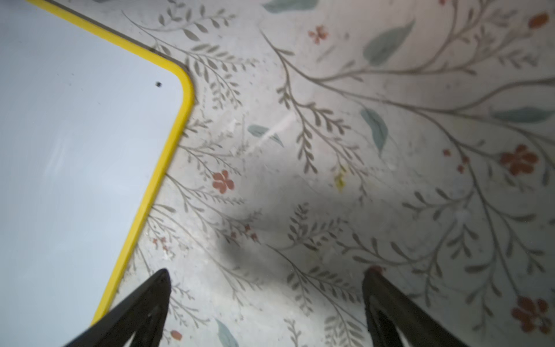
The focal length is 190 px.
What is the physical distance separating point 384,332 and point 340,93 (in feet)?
0.363

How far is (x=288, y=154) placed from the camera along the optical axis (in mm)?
119

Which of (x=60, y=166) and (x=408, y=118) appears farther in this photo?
(x=60, y=166)

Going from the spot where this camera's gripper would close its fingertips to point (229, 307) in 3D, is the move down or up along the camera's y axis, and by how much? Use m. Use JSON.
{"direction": "down", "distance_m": 0.030}

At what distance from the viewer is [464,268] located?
10.6 cm

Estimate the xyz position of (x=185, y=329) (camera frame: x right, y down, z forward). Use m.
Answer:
(-0.054, 0.097, 0.127)

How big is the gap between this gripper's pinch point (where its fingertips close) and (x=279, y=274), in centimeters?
2.6

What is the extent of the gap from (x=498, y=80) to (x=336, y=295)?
141mm

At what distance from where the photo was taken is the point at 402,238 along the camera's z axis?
0.110 metres

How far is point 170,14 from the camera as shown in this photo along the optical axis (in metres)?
0.130

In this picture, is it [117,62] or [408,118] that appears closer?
[408,118]

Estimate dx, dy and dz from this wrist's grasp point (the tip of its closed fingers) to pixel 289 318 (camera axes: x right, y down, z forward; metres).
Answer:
(0.012, 0.033, 0.023)

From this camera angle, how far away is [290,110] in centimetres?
11.9

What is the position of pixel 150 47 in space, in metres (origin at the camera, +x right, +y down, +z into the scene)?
(-0.080, -0.077, 0.131)

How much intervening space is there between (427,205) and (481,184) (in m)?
0.029

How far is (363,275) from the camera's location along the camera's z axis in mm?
113

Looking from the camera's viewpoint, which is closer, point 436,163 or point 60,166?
point 436,163

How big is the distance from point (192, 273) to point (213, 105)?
4.05 inches

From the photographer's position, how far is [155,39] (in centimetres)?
13.1

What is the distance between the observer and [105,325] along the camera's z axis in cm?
6.3

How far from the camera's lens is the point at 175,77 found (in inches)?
4.91

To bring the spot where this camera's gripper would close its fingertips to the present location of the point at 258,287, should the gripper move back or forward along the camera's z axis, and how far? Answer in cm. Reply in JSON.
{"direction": "forward", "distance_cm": 2.5}

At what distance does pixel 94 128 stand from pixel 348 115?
17.1 cm

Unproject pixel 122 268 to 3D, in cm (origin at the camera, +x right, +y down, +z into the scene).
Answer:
(-9.9, 6.2, 13.2)

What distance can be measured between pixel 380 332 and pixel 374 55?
130 millimetres
